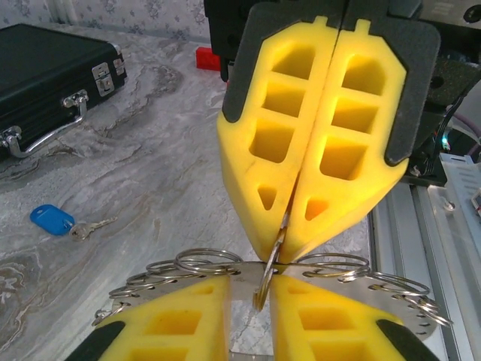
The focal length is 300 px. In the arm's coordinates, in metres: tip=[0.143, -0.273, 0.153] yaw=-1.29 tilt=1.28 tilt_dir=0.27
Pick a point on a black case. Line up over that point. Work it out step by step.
Black case: at (55, 73)
Going straight down, the gripper lands at: (248, 292)
Offset right in the image ~ -0.226 m
Offset up in the image ~ 0.296 m
Image right, in the arm's axes = (cos(yaw), sin(yaw)) = (cos(-1.29), sin(-1.29)) = (0.277, -0.961)
Image up, in the arm's axes = (-sin(yaw), cos(yaw)) = (0.961, 0.277)
Move = offset right * image right + offset up * image up = -0.226 * (0.277, -0.961) + 0.296 * (0.961, 0.277) = (0.222, 0.299) m
New position = tip + move = (0.143, -0.273) + (0.222, 0.299) = (0.365, 0.026) m
Length of the move = sqrt(0.222**2 + 0.299**2) = 0.372 m
Lined up to begin with (within 0.02 m)? 0.372 >= 0.02, so no
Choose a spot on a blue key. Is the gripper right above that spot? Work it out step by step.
Blue key: at (50, 218)
Going straight down, the gripper lands at: (248, 292)
Offset right in the image ~ -0.179 m
Offset up in the image ~ 0.131 m
Image right, in the arm's axes = (cos(yaw), sin(yaw)) = (cos(-1.29), sin(-1.29)) = (0.277, -0.961)
Image up, in the arm's axes = (-sin(yaw), cos(yaw)) = (0.961, 0.277)
Move = offset right * image right + offset up * image up = -0.179 * (0.277, -0.961) + 0.131 * (0.961, 0.277) = (0.076, 0.208) m
New position = tip + move = (0.143, -0.273) + (0.076, 0.208) = (0.219, -0.065) m
Length of the move = sqrt(0.076**2 + 0.208**2) = 0.221 m
Lined up (within 0.02 m)? 0.221 >= 0.02, so no
